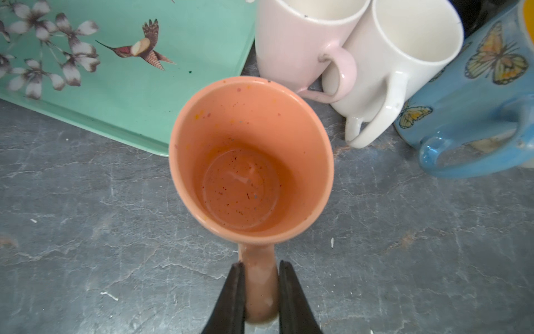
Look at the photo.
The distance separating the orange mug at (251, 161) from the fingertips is 9.0 cm.
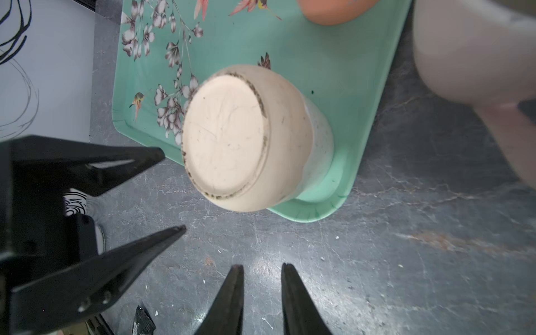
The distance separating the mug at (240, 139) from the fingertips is 6.6 cm.
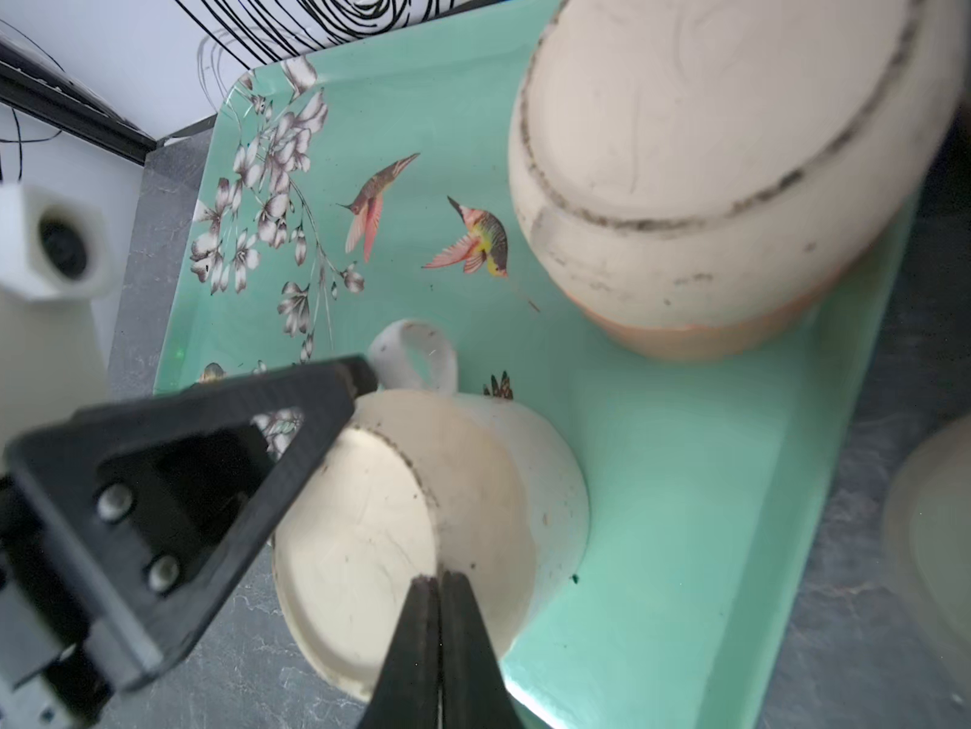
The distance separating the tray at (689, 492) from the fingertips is 10.8 cm.
